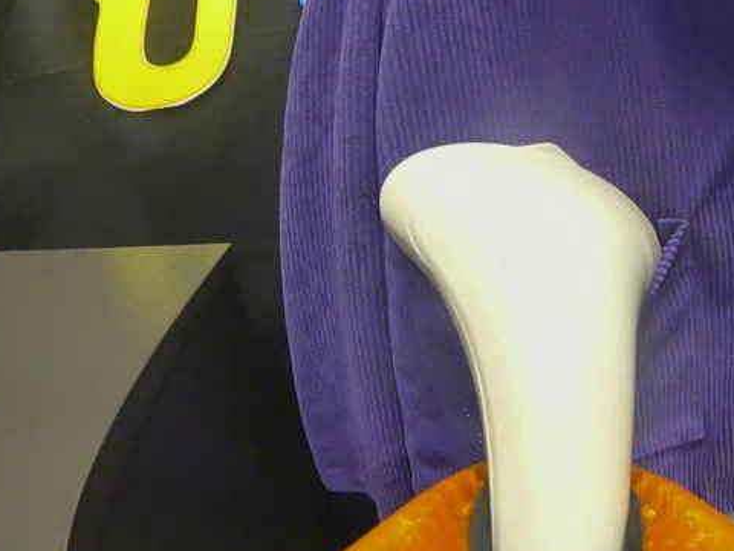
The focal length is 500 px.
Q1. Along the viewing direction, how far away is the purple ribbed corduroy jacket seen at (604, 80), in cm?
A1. Approximately 16.2 centimetres

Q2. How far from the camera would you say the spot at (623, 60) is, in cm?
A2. Approximately 15.7 centimetres

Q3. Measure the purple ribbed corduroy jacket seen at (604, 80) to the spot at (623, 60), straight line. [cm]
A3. Approximately 1.2 centimetres

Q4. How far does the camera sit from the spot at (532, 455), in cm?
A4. Approximately 10.7 centimetres

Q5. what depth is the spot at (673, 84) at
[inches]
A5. Approximately 6.1 inches

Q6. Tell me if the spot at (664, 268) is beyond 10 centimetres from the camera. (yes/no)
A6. Yes

